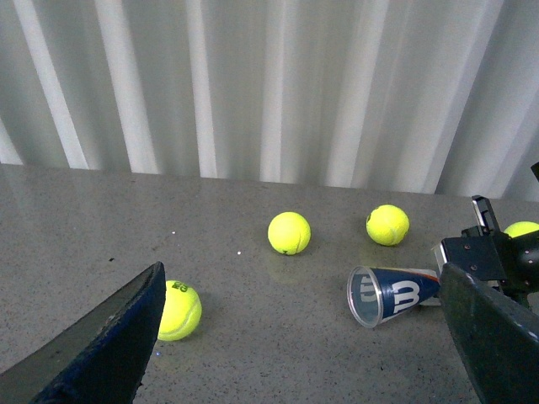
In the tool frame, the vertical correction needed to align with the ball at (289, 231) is 21.5 cm down.
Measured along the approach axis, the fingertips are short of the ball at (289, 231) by 34.2 cm.
